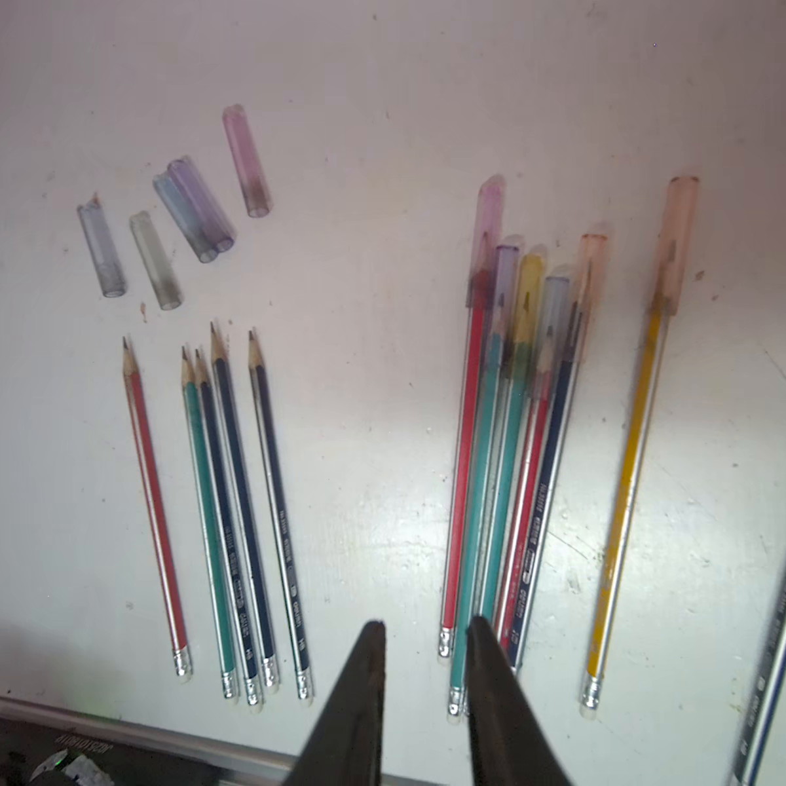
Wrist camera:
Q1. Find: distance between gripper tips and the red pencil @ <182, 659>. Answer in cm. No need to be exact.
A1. approximately 24 cm

